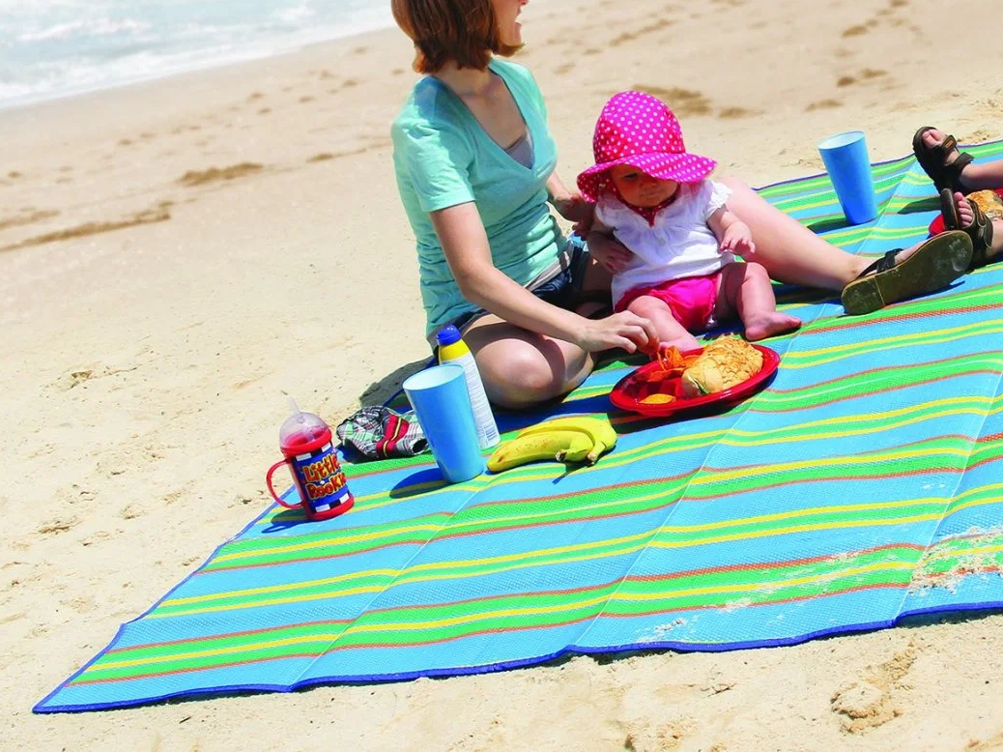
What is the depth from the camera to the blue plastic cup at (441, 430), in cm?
365.4
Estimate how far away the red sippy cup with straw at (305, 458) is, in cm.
367.0
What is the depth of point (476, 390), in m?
3.757
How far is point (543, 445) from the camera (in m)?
3.711
